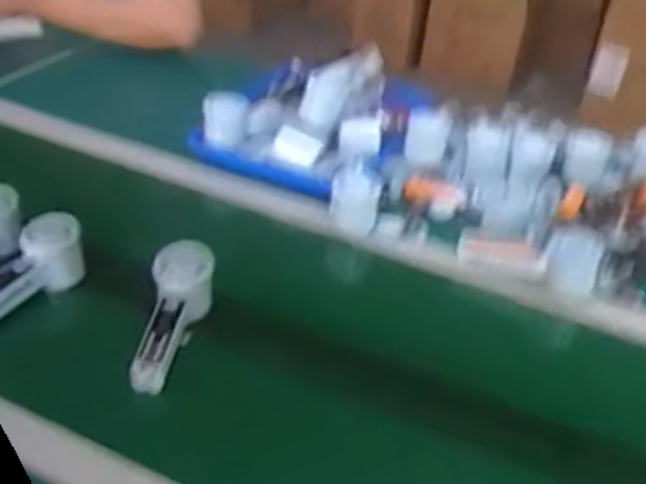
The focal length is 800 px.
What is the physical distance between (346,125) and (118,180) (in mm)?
307

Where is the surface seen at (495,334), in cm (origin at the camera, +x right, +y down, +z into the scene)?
(20.5, 11.0, 95.9)

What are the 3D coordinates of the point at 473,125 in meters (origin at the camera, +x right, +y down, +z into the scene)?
(0.202, -0.156, 1.075)

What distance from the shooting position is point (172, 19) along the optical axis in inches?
50.46

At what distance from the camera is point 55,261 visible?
0.775 m

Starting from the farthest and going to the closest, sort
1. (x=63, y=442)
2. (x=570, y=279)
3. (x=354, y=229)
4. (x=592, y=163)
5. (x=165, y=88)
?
(x=165, y=88) > (x=592, y=163) > (x=354, y=229) > (x=570, y=279) > (x=63, y=442)

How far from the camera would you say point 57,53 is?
1245 millimetres

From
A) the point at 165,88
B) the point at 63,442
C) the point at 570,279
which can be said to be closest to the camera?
the point at 63,442

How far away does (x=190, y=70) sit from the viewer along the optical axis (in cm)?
124.8

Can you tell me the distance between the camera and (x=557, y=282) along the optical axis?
87.4cm

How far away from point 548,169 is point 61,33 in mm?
781

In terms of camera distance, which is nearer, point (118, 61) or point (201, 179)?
point (201, 179)

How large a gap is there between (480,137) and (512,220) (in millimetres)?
164

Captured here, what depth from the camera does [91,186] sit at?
1044 mm

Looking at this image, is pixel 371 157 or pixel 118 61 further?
pixel 118 61

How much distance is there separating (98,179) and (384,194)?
0.377 m

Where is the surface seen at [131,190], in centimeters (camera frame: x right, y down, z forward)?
(-25.0, -6.7, 103.8)

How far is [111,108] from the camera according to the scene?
1.213m

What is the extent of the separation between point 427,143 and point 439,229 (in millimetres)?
127

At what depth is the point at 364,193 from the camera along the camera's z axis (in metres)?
0.948

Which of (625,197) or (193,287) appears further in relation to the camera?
(625,197)

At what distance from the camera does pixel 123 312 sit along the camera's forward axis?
2.829ft

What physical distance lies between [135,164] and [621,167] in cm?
63.7
